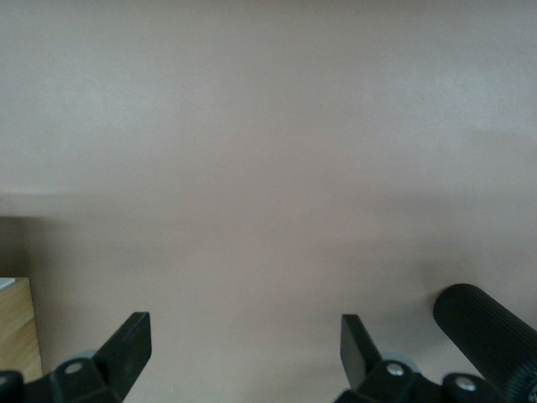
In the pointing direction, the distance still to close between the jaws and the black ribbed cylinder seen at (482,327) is 10.9 in.
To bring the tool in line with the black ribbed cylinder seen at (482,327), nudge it right.
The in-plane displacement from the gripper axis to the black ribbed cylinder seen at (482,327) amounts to 12.5 in right and 5.9 in down.
